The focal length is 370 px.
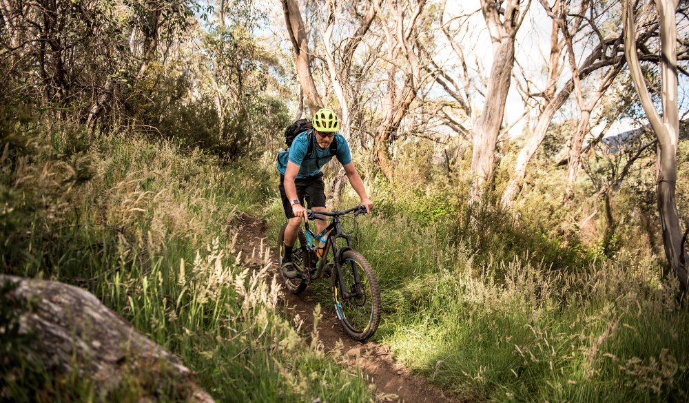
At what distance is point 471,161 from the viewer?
7.47 meters

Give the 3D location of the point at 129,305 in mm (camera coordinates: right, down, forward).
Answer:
(-1496, 725, 2561)

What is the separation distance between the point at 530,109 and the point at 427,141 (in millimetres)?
4883

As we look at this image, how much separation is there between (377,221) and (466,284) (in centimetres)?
258

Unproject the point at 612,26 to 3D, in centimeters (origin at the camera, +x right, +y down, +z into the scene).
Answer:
(912, -595, 1248)

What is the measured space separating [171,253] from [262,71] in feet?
45.4

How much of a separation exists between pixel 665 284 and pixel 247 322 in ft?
12.7

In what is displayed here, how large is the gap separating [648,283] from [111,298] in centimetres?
551

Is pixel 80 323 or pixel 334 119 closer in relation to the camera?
pixel 80 323

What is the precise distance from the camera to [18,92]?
5.04 m

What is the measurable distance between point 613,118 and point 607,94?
5.75 feet

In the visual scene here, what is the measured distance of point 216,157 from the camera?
969cm

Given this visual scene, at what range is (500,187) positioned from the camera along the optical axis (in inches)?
261

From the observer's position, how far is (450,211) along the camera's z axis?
7086 millimetres

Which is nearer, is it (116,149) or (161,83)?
(116,149)

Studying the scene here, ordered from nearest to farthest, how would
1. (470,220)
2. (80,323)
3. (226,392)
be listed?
1. (80,323)
2. (226,392)
3. (470,220)

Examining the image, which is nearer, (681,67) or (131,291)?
(131,291)

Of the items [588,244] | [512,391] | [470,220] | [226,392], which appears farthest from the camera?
[588,244]

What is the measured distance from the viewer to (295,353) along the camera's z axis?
8.40ft

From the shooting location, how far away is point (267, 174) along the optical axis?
12.4 metres

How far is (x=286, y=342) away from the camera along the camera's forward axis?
2547 mm

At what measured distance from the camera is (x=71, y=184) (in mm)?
2840

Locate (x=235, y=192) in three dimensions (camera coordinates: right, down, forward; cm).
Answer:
(-257, -21, 871)
